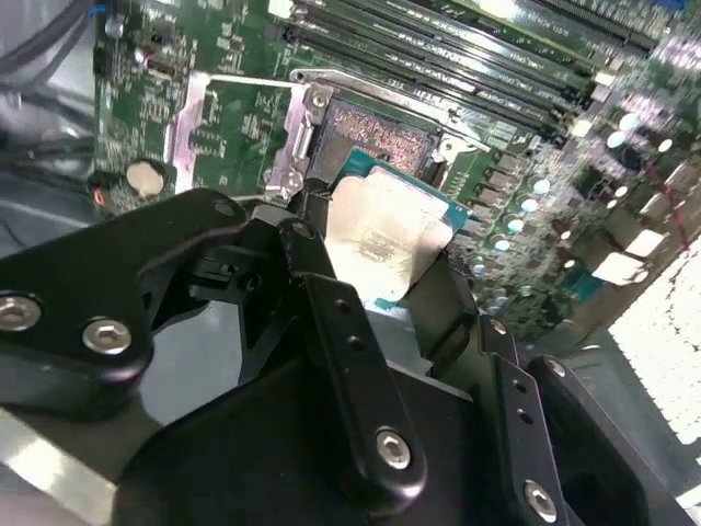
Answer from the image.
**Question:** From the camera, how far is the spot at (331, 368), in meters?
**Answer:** around 0.071 m

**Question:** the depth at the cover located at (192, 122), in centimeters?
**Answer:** around 18.0 cm

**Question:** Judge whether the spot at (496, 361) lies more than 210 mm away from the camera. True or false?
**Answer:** false

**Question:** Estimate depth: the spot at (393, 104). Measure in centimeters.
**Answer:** around 21.5 cm

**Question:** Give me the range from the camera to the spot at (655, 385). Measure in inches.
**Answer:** around 8.5 in

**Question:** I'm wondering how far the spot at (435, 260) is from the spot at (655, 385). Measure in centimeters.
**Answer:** around 15.2 cm

